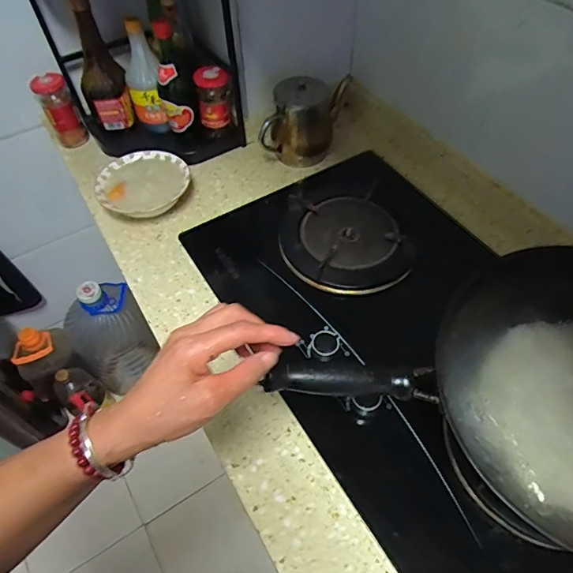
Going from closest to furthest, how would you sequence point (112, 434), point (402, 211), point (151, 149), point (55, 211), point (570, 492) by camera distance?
1. point (112, 434)
2. point (570, 492)
3. point (402, 211)
4. point (151, 149)
5. point (55, 211)

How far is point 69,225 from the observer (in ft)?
3.70

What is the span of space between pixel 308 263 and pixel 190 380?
16.69 inches

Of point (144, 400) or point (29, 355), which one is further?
point (29, 355)

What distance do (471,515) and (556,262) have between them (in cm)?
31.4

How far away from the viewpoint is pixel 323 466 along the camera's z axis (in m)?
0.56

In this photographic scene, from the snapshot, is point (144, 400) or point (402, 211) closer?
point (144, 400)

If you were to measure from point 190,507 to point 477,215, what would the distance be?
109.6 cm

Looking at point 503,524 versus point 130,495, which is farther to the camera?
point 130,495

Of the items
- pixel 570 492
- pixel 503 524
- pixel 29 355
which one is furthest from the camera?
pixel 29 355

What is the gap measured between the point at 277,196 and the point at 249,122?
0.20m

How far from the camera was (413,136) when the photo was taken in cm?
93.0

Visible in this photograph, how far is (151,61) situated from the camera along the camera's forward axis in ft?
3.06

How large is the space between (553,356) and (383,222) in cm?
33.8

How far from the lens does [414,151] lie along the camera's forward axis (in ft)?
3.04

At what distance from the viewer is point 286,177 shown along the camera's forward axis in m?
0.92

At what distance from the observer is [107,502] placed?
4.100ft

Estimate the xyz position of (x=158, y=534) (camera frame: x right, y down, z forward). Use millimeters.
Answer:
(-359, 694, 1253)

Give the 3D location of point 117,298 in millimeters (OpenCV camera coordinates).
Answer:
(-444, 32, 1175)

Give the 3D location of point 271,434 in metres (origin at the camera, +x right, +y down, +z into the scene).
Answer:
(-0.020, 0.194, 0.586)

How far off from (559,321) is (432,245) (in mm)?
228

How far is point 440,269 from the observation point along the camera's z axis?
71.3 cm

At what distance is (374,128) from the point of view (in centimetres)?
100.4
